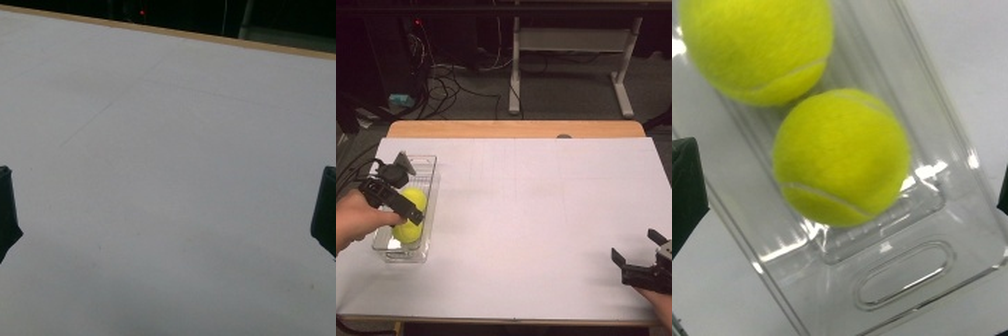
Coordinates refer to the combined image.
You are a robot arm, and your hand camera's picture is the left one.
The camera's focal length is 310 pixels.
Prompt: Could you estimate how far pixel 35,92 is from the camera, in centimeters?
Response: 28.2 centimeters or so.

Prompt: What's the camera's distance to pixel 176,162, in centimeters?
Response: It's 21.8 centimeters away.

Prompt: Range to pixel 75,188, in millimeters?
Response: Depth: 189 millimeters.

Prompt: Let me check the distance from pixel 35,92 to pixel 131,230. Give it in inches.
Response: It comes to 7.4 inches.

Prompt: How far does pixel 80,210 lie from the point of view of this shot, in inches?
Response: Maybe 6.9 inches.

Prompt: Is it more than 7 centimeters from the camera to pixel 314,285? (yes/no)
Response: Yes

